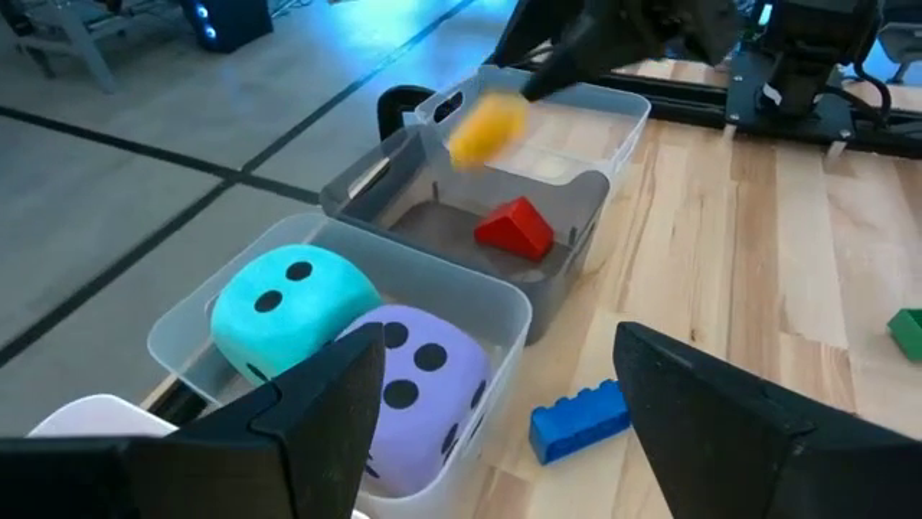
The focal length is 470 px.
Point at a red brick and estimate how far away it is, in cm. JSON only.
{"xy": [515, 228], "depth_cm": 39.4}
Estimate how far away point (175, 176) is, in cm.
208.5
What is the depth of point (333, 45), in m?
3.08
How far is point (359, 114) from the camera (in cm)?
239.1
